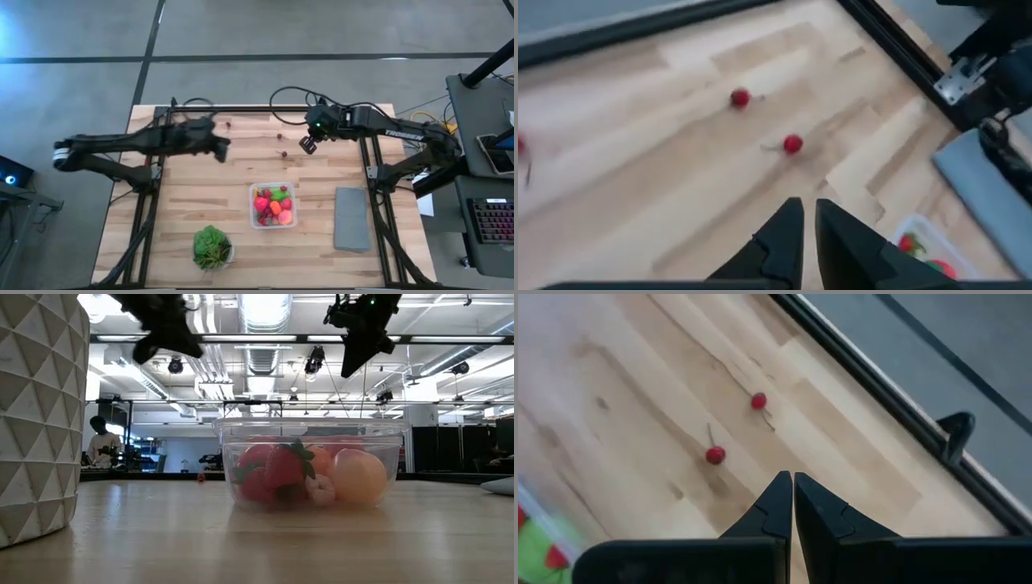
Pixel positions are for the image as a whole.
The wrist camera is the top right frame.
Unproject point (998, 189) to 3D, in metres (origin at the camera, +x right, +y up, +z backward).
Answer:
(0.377, -0.075, -0.550)

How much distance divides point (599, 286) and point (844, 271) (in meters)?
0.05

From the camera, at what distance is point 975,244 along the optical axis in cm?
47.9

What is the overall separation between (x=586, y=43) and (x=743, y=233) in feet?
0.87

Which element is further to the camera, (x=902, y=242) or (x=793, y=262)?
(x=902, y=242)

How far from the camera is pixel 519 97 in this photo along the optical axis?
31.9cm

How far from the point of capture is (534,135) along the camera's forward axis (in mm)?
308

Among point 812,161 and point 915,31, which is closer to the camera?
point 812,161

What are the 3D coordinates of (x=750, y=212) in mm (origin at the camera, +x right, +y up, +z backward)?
(-26, -72, -358)

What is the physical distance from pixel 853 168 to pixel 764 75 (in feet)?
0.58

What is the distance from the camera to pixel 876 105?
0.54 meters

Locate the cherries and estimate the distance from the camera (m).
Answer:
(792,143), 0.412 m

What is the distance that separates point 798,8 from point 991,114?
38.1 centimetres

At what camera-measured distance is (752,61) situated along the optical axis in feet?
1.56

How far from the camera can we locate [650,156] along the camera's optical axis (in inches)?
13.55

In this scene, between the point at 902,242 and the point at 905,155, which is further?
the point at 905,155

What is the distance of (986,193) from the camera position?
1.748 ft

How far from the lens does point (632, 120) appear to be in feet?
1.17
